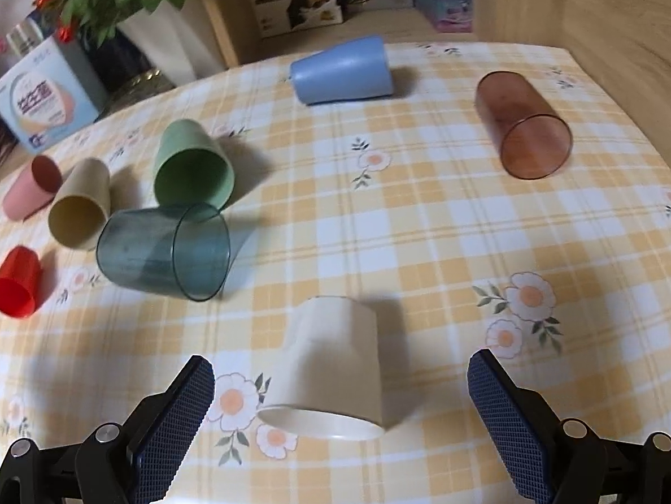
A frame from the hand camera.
The breadth of the white cup is about 0.052 m.
